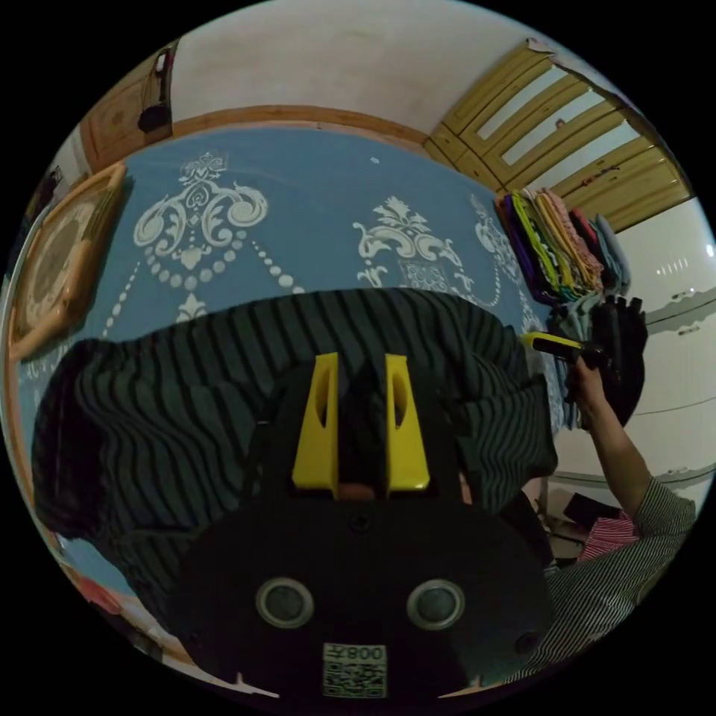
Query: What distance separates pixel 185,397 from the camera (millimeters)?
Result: I'd say 196 millimeters.
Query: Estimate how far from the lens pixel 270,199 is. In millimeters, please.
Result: Pixel 270,199 sits about 282 millimeters away.
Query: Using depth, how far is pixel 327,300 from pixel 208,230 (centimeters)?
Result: ~23.8 centimeters
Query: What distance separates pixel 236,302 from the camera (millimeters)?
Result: Close to 252 millimeters.
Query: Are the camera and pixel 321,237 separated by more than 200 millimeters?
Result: yes
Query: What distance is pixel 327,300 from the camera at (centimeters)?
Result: About 27.6 centimeters from the camera.
